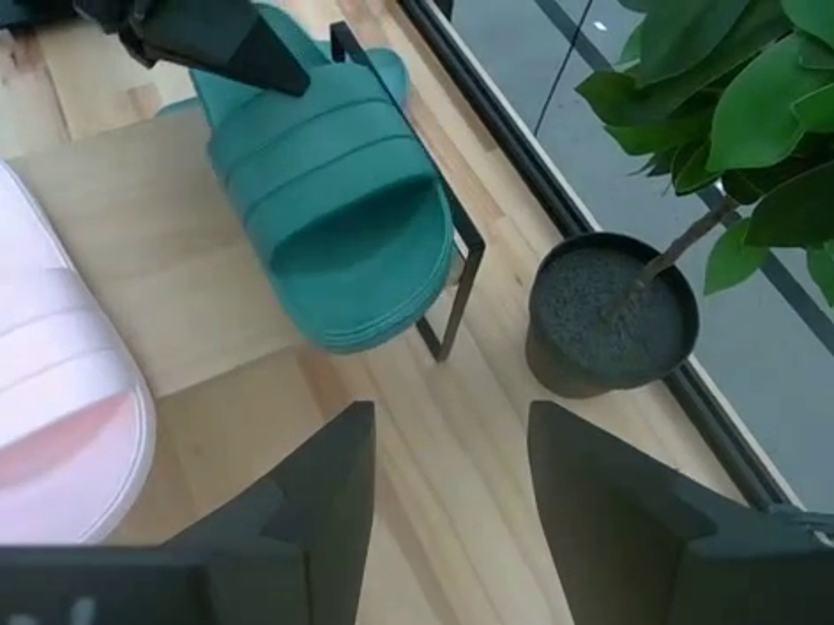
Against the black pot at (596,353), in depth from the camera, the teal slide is closer.
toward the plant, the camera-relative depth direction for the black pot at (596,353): closer
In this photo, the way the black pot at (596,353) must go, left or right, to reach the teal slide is left.
